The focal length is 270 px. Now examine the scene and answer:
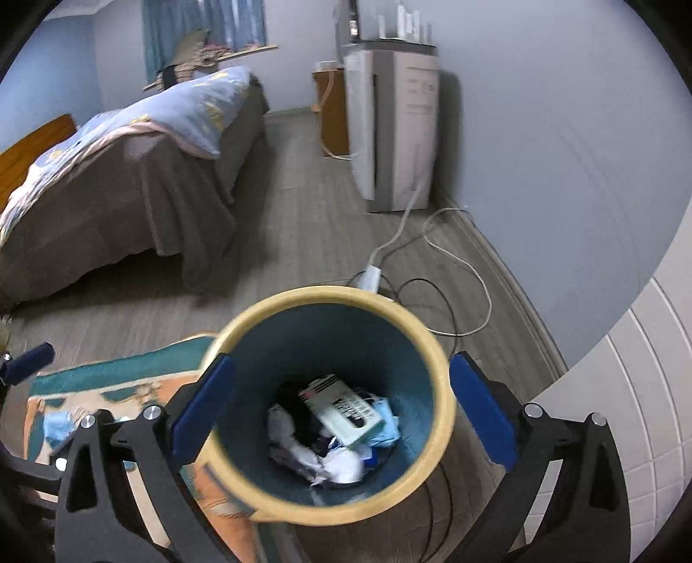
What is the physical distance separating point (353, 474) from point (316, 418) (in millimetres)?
109

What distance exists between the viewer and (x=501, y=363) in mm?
496

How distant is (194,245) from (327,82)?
1.052 m

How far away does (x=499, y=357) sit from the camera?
506 mm

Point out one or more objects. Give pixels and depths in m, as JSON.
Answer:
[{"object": "white tissue", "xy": [341, 467], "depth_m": 0.306}, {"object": "green medicine box", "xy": [343, 411], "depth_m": 0.367}, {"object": "bed", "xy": [129, 173], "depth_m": 0.468}, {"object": "white appliance", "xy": [393, 129], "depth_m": 0.708}, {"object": "round trash bin", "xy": [437, 438], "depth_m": 0.193}]

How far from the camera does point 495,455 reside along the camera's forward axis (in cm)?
6.3

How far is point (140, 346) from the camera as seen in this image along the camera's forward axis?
0.567 m

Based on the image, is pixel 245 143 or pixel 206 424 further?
pixel 245 143

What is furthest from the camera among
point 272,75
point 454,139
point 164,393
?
point 272,75

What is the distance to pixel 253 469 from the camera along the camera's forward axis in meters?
0.229

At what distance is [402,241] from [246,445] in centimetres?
69.4

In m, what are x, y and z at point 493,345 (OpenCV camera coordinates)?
(0.346, 0.142, 0.530)

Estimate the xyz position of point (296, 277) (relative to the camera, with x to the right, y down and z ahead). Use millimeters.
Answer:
(-126, -16, 719)

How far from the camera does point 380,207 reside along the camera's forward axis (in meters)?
0.909

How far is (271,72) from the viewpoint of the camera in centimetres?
210.7

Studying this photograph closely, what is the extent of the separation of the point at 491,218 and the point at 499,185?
0.325 ft

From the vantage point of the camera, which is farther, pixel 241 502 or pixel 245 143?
pixel 245 143

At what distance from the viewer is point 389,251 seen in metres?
0.771
